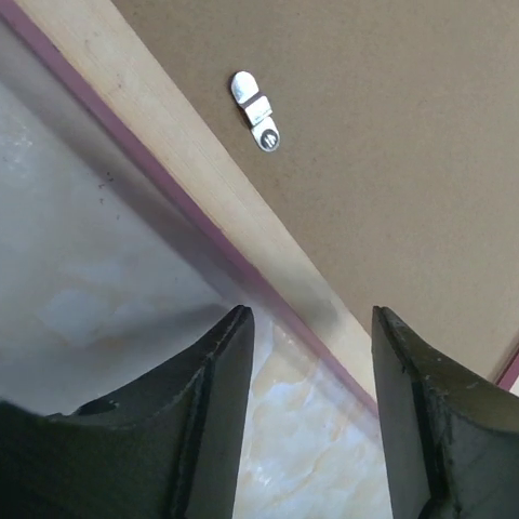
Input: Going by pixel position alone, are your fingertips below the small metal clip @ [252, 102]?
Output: Yes.
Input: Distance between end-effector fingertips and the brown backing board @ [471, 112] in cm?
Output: Roughly 12.1 cm.
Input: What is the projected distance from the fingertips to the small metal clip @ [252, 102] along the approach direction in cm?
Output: 4.0 cm ahead.
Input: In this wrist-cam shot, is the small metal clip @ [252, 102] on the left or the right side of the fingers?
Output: That's left.
